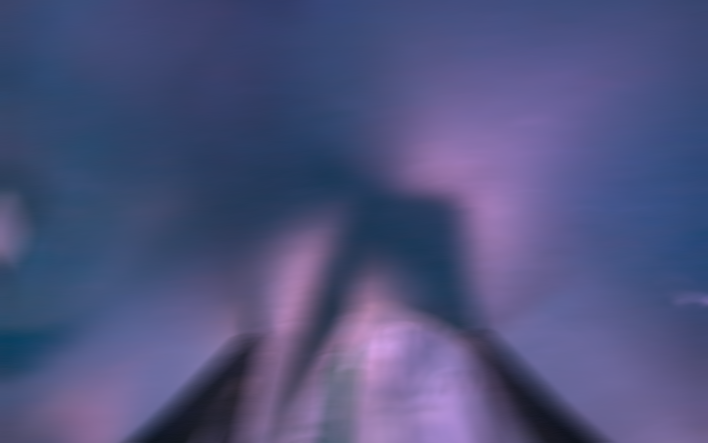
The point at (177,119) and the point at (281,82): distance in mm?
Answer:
32 mm.
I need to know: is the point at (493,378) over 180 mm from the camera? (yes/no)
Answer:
No.
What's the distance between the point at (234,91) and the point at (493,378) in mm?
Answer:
107 mm.
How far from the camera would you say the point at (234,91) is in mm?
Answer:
68 mm.
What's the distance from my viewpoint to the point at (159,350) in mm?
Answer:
97 mm.
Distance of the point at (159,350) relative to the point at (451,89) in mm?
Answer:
135 mm.
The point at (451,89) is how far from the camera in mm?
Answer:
68 mm.
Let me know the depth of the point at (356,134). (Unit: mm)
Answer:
71 mm.
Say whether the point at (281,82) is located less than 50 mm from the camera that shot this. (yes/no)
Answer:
No.
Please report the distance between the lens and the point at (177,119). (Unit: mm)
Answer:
70 mm.
